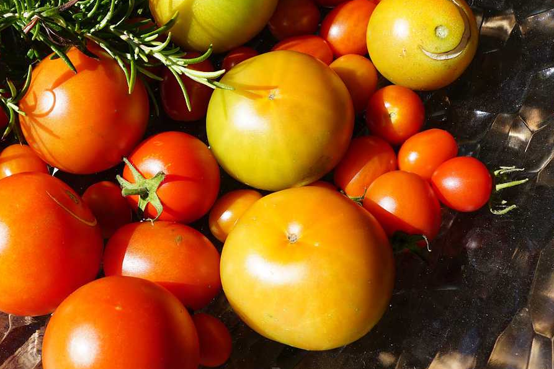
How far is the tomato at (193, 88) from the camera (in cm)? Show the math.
Edge pixels: (192, 64), (192, 121)
Physical span ≈ 2.5 cm
Apparent span = 121 − 64 = 57 px
Focal length ≈ 770 px
Depth = focal length × physical span / apparent span = 770 × 2.5 / 57 = 33.8 cm
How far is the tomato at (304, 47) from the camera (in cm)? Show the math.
Edge pixels: (274, 46), (332, 61)
Physical span ≈ 2.7 cm
Apparent span = √((332 − 274)² + (61 − 46)²) = 60 px
Depth = focal length × physical span / apparent span = 770 × 2.7 / 60 = 34.6 cm
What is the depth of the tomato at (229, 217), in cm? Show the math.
Edge pixels: (255, 190), (215, 238)
Physical span ≈ 2.6 cm
Apparent span = √((255 − 215)² + (238 − 190)²) = 62 px
Depth = focal length × physical span / apparent span = 770 × 2.6 / 62 = 32.3 cm
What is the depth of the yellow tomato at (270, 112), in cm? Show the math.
Edge pixels: (206, 120), (354, 120)
Physical span ≈ 6.0 cm
Apparent span = 354 − 206 = 148 px
Depth = focal length × physical span / apparent span = 770 × 6.0 / 148 = 31.2 cm
